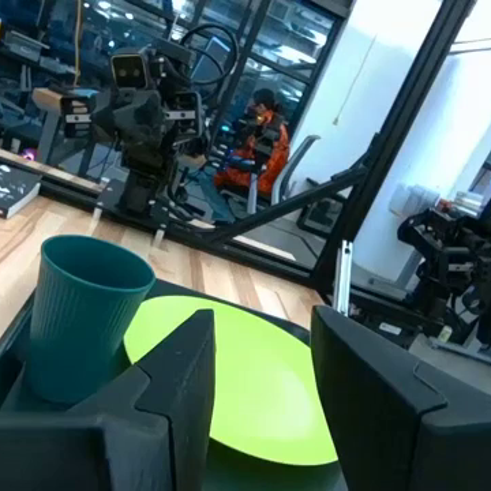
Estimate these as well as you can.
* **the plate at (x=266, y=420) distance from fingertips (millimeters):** 317
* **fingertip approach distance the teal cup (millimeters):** 155
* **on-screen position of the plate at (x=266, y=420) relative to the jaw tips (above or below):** below
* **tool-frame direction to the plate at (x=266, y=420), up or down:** down
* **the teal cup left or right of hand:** left
